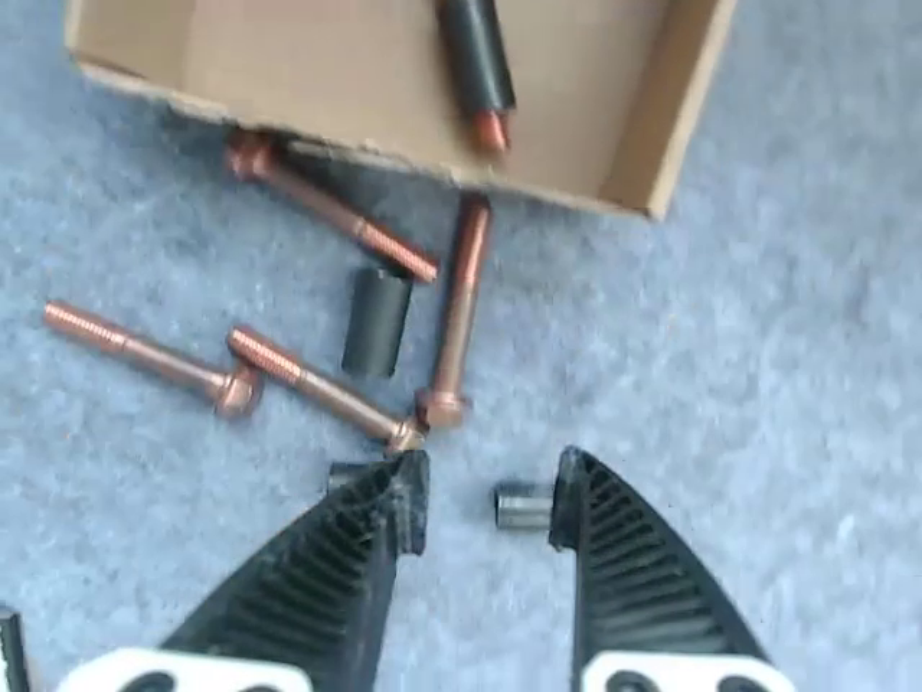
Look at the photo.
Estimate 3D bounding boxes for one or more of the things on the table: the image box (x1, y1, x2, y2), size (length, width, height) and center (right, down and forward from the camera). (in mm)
- copper bolt: [45, 301, 262, 418]; [74, 15, 16]; [-101, 3, 217] mm
- copper bolt: [416, 195, 491, 427]; [74, 15, 16]; [-1, -12, 213] mm
- copper bolt: [228, 326, 425, 453]; [71, 13, 15]; [-45, 14, 219] mm

